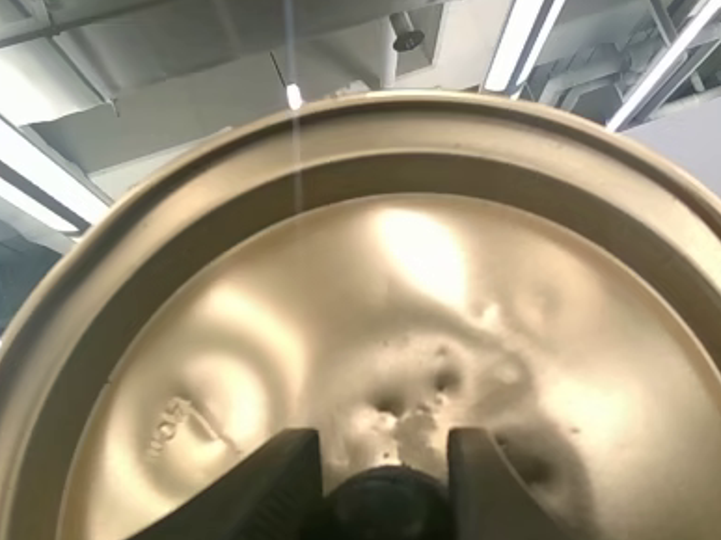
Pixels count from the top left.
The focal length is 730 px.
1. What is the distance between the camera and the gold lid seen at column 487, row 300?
~5.5 in
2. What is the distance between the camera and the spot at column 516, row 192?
~5.6 in
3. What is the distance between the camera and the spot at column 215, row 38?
~79.1 in
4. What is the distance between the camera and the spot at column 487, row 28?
~101.7 in
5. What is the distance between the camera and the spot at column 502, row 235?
~5.6 in
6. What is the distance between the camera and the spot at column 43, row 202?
~68.1 in
